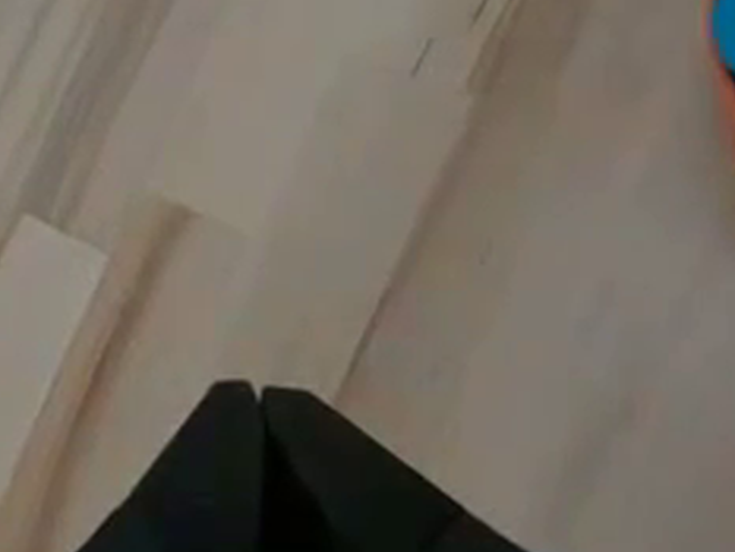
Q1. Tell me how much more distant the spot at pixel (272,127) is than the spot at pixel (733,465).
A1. ~1.9 inches.

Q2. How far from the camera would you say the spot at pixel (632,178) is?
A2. ~11.9 inches.

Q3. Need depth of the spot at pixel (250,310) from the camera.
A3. ~12.8 inches.

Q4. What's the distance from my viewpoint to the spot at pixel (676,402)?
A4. ~11.4 inches.

